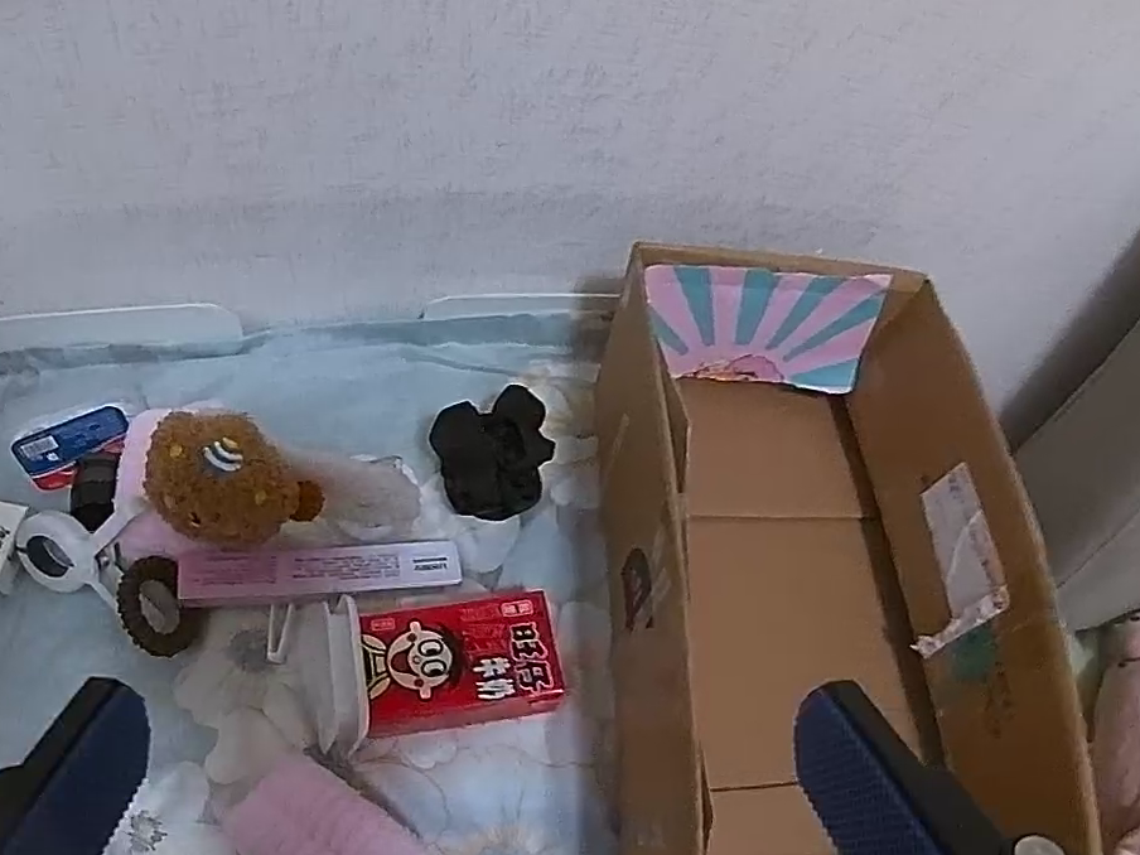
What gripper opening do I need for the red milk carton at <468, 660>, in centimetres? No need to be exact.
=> 5 cm
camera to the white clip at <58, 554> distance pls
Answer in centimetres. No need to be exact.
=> 36 cm
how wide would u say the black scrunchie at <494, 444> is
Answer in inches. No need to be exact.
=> 2 in
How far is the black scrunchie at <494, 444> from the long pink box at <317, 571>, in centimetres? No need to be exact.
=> 10 cm
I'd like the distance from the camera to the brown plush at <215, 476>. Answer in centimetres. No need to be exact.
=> 32 cm
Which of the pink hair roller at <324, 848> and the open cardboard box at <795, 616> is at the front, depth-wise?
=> the pink hair roller
